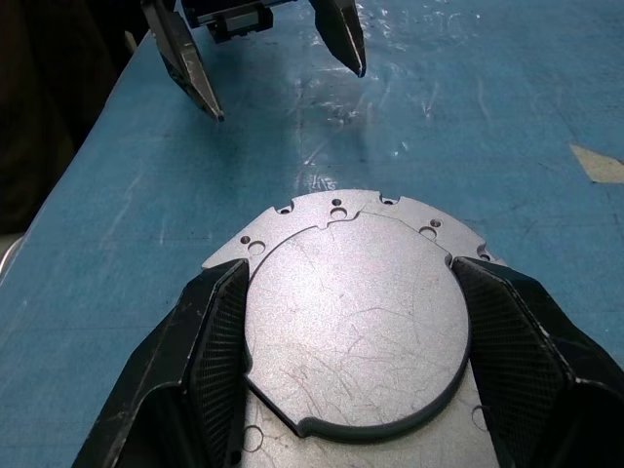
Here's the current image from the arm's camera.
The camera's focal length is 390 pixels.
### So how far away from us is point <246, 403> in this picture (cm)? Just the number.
8.0

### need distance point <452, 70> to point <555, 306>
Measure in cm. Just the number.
21.5

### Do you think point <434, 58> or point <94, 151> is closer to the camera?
point <94, 151>

